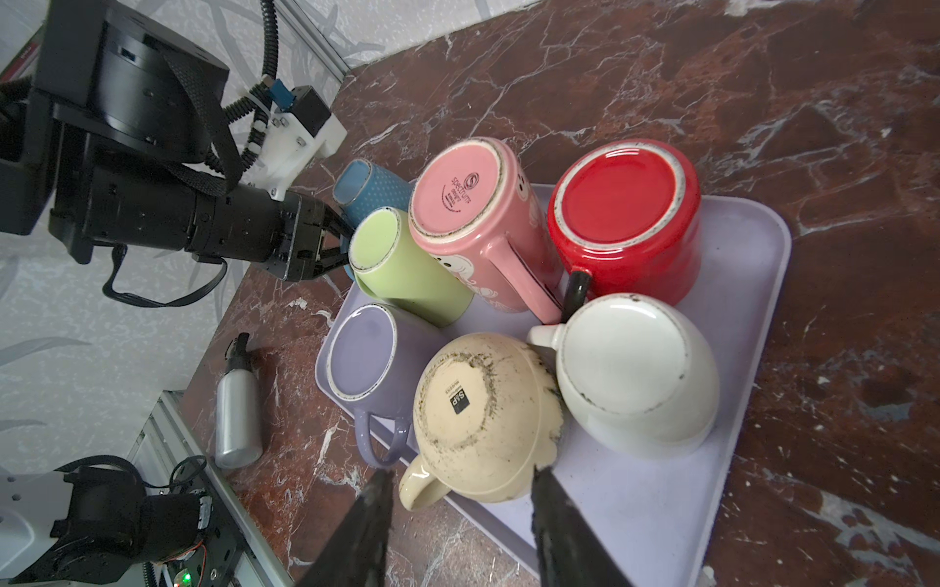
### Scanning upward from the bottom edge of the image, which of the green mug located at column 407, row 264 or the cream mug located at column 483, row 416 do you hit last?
The green mug.

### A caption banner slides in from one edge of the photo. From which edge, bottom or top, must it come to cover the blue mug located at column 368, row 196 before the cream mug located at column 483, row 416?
Top.

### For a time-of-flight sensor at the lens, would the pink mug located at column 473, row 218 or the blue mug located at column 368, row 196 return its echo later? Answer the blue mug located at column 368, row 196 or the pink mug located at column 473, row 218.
The blue mug.

